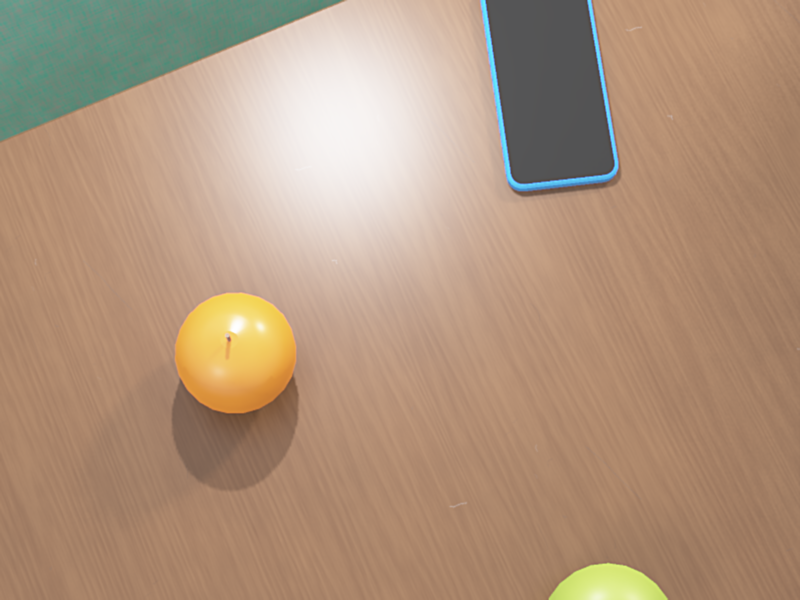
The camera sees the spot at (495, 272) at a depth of 92 cm.
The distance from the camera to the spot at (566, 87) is 94 cm.
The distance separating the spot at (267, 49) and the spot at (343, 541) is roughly 32 cm.
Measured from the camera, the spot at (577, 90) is 94 cm away.
